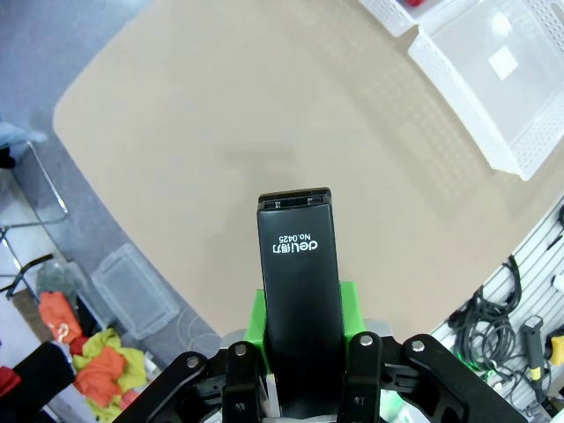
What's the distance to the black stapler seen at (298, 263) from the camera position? 11.6 cm.
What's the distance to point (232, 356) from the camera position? 10.5 cm.
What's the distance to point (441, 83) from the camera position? 32.9 cm.
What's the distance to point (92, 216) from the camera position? 132.7 cm.
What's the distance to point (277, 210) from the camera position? 11.7 cm.
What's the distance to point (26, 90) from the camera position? 125.3 cm.
